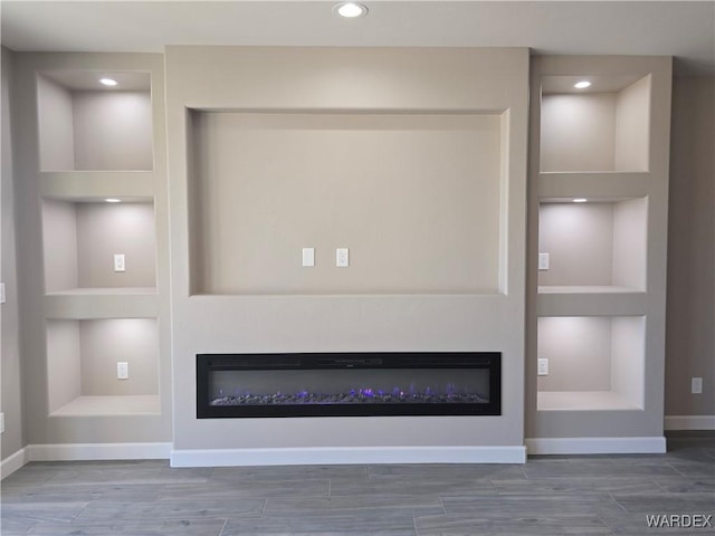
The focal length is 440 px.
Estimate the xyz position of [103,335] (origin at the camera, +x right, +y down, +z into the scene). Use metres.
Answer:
(-1.82, 0.48, 3.13)

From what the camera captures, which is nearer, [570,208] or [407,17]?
[407,17]

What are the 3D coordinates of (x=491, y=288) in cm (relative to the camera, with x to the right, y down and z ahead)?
(88, 14, 289)

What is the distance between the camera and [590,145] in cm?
320

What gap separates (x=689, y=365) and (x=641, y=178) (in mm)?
1500

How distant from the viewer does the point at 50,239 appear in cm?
285

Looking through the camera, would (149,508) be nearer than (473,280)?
Yes

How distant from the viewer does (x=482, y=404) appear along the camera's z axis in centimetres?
282

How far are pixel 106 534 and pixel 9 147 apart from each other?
231cm

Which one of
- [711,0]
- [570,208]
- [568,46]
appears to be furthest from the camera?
[570,208]

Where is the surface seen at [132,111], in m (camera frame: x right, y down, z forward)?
(-1.59, -1.11, 3.09)

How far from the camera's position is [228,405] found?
2.79m

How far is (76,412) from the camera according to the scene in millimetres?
2877

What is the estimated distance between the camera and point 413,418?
2809 millimetres

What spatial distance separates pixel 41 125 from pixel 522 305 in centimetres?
327

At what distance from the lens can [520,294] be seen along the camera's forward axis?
278 cm

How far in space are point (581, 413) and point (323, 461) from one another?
1739 millimetres

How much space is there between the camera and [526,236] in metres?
2.82

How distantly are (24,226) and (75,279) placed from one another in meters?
0.50

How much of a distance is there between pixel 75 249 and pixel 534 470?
342 centimetres

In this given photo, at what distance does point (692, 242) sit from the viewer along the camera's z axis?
3188mm

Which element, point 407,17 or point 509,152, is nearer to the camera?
point 407,17

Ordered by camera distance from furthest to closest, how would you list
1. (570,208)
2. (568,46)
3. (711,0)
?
(570,208)
(568,46)
(711,0)
